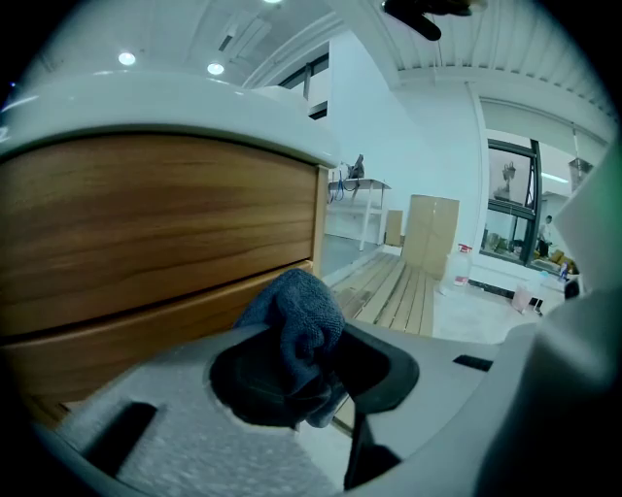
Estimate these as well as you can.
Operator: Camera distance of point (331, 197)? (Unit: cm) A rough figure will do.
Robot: 192
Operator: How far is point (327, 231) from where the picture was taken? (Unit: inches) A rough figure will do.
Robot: 94
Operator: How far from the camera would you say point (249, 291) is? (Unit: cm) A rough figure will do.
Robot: 8
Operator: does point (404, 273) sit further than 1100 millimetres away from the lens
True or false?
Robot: true
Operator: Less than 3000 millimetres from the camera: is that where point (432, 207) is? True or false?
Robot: true
